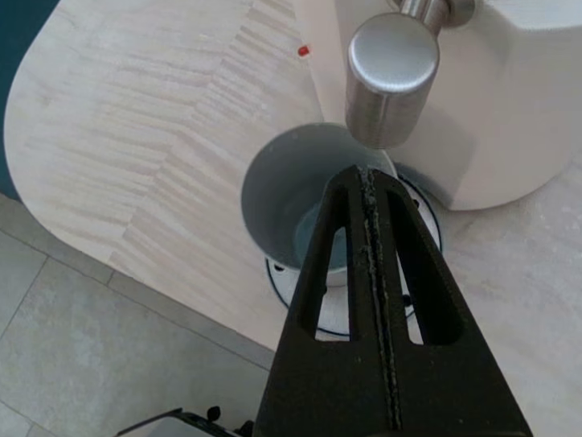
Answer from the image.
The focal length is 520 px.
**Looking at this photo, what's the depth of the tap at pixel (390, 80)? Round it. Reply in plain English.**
From where the picture was taken, the tap at pixel (390, 80) is about 13 cm away.

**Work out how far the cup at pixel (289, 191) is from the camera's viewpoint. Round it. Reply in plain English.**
From the lens, the cup at pixel (289, 191) is about 28 cm away.

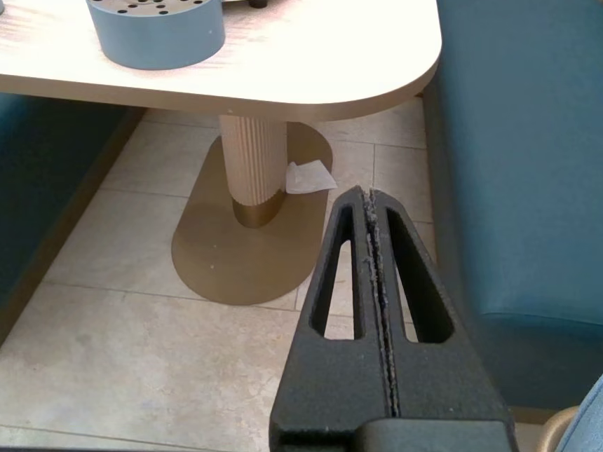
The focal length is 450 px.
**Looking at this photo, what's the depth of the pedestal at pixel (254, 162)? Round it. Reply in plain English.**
From where the picture was taken, the pedestal at pixel (254, 162) is about 106 cm away.

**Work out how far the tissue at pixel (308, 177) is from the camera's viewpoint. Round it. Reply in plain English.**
From the lens, the tissue at pixel (308, 177) is about 133 cm away.

